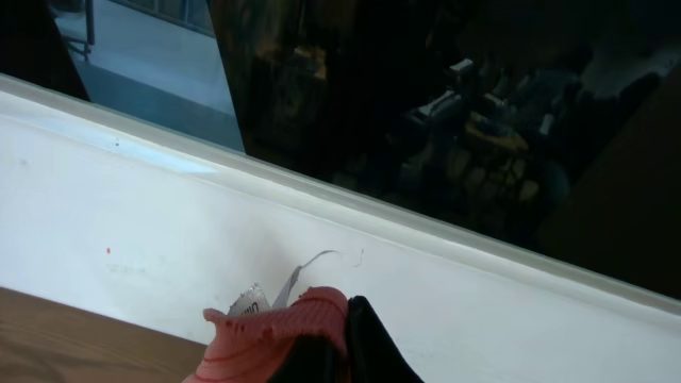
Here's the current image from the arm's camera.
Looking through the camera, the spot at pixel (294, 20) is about 39.3 centimeters away.
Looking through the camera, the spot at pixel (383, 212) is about 47.5 centimeters away.
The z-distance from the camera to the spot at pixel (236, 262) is 51.7 centimeters.
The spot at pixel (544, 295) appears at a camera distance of 50.1 centimeters.
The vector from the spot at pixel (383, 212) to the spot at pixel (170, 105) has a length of 31.7 centimeters.
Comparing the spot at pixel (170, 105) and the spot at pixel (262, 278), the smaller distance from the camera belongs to the spot at pixel (170, 105).
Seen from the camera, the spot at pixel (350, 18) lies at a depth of 38.6 centimeters.
